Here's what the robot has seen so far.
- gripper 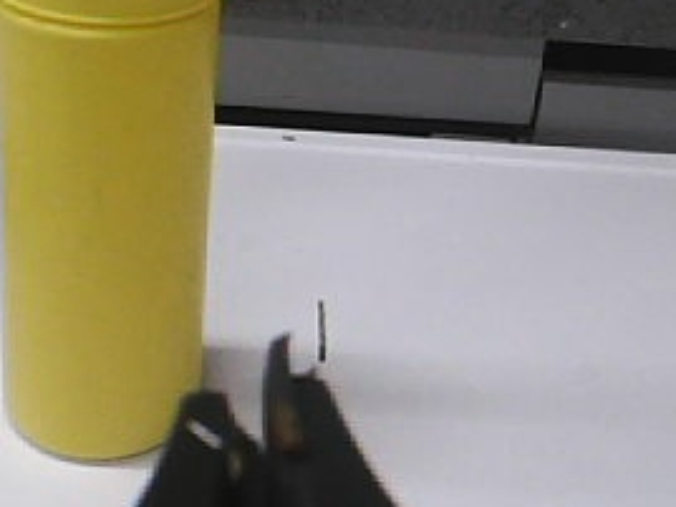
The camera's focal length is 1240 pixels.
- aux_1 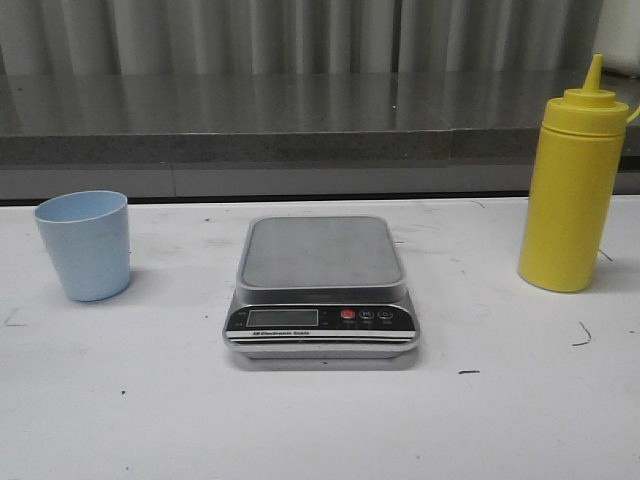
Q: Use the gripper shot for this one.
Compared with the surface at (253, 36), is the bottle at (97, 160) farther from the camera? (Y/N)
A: N
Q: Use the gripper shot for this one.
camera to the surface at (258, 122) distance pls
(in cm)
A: 60.5 cm
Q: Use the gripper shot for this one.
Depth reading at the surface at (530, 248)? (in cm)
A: 52.1 cm
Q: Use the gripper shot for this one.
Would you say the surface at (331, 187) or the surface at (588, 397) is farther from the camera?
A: The surface at (331, 187)
